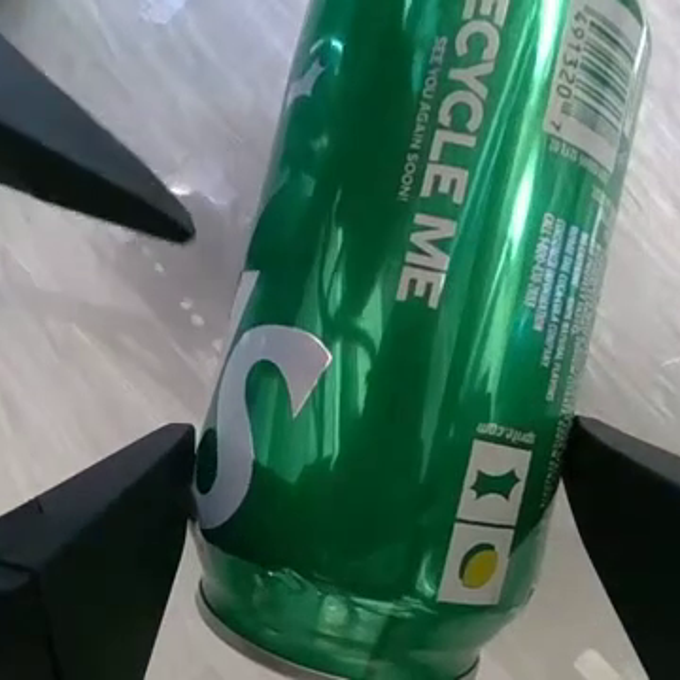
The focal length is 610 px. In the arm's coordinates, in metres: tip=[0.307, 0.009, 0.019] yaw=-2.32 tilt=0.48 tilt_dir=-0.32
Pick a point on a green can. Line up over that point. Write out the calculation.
Green can: at (382, 442)
Spot straight below the gripper: (386, 445)
Offset right in the picture ≈ 0.002 m
Offset up in the picture ≈ 0.003 m
Picture right, in the arm's axes = (cos(yaw), sin(yaw)) = (cos(-2.32), sin(-2.32)) = (-0.681, -0.732)
Picture up, in the arm's axes = (-sin(yaw), cos(yaw)) = (0.732, -0.681)
Move = offset right · picture right + offset up · picture up = 0.002 · (-0.681, -0.732) + 0.003 · (0.732, -0.681) = (0.001, -0.004) m
Goal = tip + move = (0.307, 0.009) + (0.001, -0.004) = (0.308, 0.005) m
Length of the move = √(0.001² + (-0.004)²) = 0.004 m
Lined up before moving (within 0.02 m)? 0.004 < 0.02, so yes
